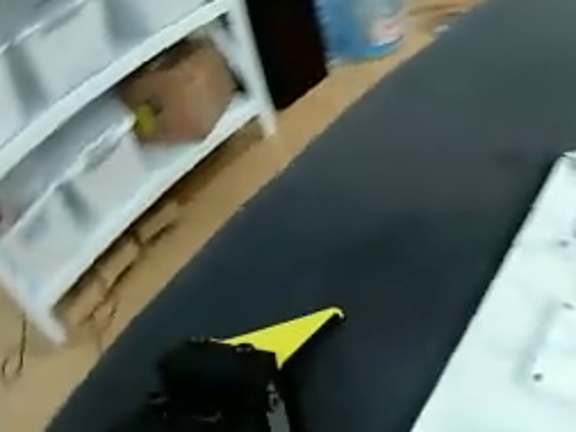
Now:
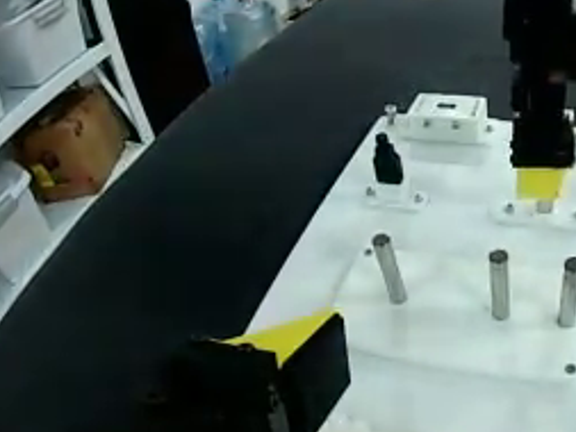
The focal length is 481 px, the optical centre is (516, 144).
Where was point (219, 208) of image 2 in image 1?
[403, 232]
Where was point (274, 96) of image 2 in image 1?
[445, 112]
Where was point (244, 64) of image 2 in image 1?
[397, 64]
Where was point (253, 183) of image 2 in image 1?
[438, 210]
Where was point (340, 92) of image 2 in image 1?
[515, 119]
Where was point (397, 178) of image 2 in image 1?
out of view
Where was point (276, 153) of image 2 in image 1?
[457, 179]
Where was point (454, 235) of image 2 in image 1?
out of view
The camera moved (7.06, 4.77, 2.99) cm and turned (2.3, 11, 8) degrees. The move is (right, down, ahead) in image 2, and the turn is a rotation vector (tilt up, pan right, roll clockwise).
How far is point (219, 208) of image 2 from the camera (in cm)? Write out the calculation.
Match in image 1: (403, 232)
Lens distortion: too large to triangulate
Depth by eye ~ 28.2 cm
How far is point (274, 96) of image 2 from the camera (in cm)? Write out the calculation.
Match in image 1: (445, 112)
Lens distortion: too large to triangulate
Depth by eye ~ 40.9 cm
